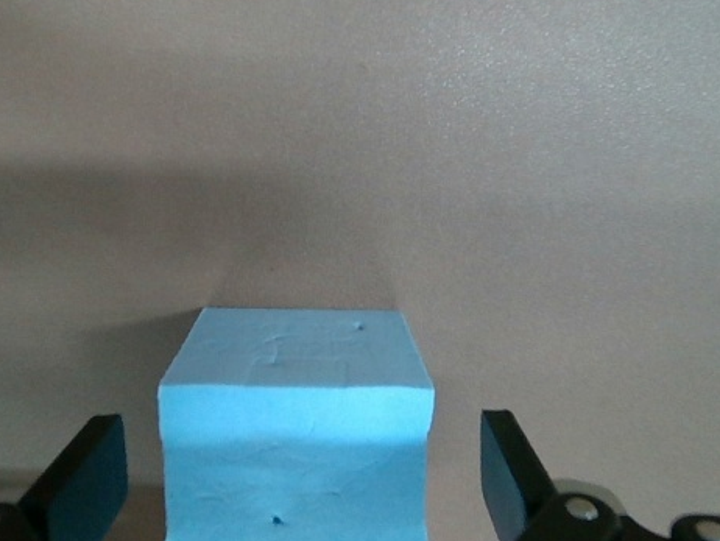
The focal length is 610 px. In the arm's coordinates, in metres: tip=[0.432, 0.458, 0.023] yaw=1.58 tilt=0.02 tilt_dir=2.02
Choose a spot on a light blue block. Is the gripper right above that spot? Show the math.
Light blue block: at (298, 451)
Spot straight below the gripper: (303, 423)
Error right in the picture ≈ 0.000 m
Error up in the picture ≈ 0.012 m (as if seen from straight overhead; perspective puts the point's pixel below the landing spot)
Picture right, in the arm's axes = (cos(yaw), sin(yaw)) = (cos(1.58), sin(1.58)) = (-0.009, 1.000)
Picture up, in the arm's axes = (-sin(yaw), cos(yaw)) = (-1.000, -0.009)
Move = error right × picture right + error up × picture up = 0.000 × (-0.009, 1.000) + 0.012 × (-1.000, -0.009) = (-0.012, 0.000) m
Target = tip + move = (0.432, 0.458) + (-0.012, 0.000) = (0.420, 0.458) m
Length of the move = √((-0.012)² + 0.000²) = 0.012 m
Lined up (within 0.02 m)? 0.012 < 0.02, so yes
